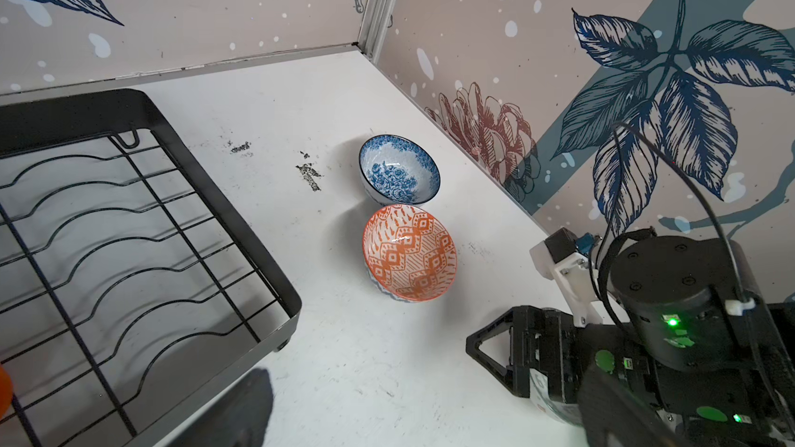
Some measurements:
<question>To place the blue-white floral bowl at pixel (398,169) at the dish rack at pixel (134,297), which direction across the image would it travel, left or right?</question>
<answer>left</answer>
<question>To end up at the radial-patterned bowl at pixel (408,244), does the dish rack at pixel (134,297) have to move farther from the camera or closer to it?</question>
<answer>farther</answer>
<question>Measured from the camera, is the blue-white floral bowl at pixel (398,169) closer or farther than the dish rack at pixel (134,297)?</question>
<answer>farther</answer>
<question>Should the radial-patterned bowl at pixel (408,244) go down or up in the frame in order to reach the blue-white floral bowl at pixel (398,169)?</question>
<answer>up</answer>
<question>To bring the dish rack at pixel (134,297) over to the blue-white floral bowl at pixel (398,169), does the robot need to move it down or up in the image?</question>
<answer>up</answer>
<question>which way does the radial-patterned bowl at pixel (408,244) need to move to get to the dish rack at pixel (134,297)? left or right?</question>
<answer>left</answer>
